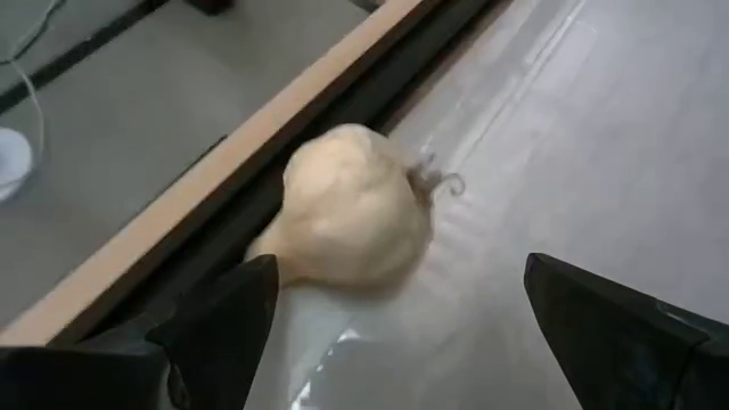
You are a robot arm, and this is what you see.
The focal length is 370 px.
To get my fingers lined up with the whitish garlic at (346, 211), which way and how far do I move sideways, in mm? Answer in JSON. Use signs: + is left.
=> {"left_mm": 15}
